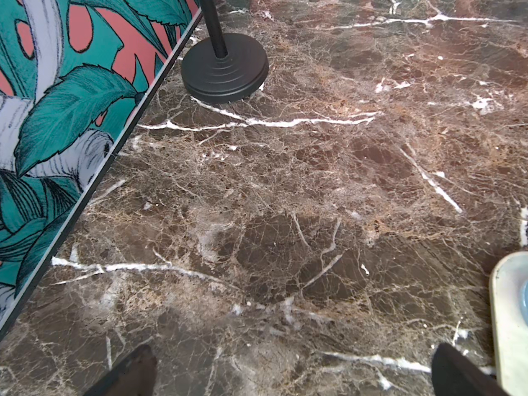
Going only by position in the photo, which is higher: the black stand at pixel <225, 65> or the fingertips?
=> The black stand at pixel <225, 65>
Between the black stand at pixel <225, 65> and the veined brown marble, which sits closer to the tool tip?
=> The veined brown marble
